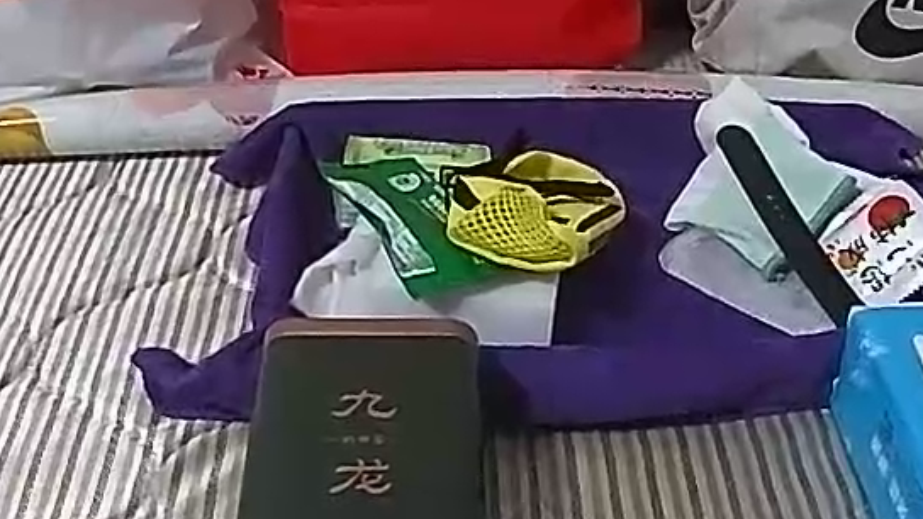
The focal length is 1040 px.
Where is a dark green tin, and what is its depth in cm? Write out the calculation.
Location: (367, 499)
Opposite edges: (238, 502), (487, 502)
Size in pixels = 487 - 238 = 249 px
Physical size ≈ 7.8 cm
Distance = focal length * physical size / size in pixels = 1040 * 7.8 / 249 = 32.6 cm
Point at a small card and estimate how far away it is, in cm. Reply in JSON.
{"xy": [891, 246], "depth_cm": 48.1}
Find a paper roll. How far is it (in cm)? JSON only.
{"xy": [508, 89], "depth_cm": 57.1}
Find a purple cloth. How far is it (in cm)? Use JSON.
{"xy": [638, 363], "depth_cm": 41.3}
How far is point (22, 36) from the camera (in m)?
0.523
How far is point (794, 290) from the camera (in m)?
0.489
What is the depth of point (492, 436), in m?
0.424
